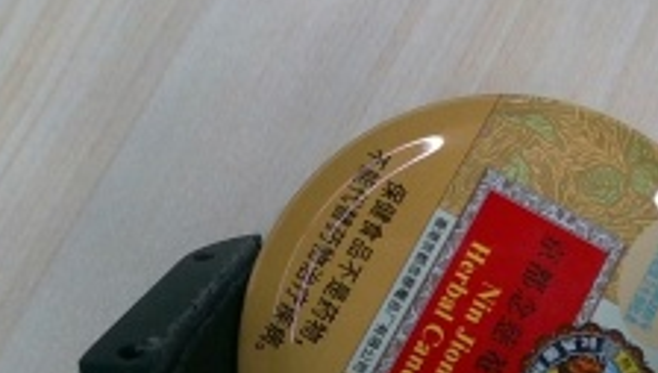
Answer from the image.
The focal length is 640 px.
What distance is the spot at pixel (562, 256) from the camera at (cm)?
approx. 7.5 cm
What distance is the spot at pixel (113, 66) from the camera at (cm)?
approx. 14.1 cm
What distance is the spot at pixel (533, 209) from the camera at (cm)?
approx. 7.6 cm
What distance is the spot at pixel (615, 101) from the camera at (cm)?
approx. 12.6 cm
